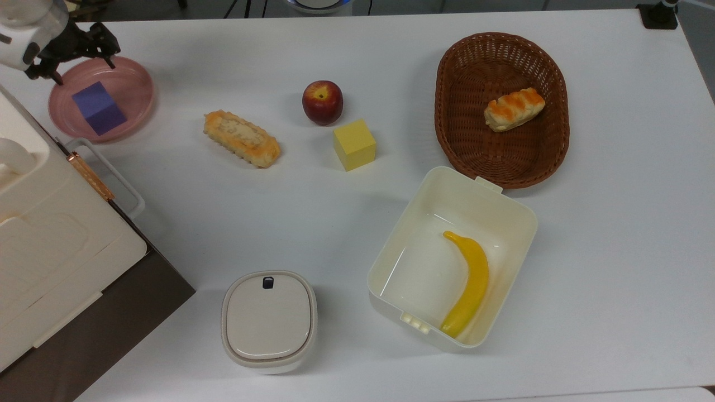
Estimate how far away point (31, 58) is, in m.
0.70
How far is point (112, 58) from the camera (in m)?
0.87
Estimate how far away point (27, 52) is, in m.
0.69
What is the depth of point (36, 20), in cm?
67.1
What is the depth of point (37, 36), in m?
0.69
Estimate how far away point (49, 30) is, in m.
0.70
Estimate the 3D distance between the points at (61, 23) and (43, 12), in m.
0.04
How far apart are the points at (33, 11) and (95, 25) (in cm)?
14.6
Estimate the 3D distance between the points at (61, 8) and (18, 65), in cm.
10.0
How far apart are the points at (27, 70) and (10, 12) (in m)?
0.18
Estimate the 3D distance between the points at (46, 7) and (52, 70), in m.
0.17
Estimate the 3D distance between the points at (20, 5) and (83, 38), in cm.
15.1
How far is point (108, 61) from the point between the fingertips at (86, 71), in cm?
5.4
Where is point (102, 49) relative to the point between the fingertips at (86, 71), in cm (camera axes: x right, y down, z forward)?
4.9, -2.7, -3.9
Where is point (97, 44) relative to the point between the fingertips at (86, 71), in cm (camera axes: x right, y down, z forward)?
4.2, -3.3, -4.3
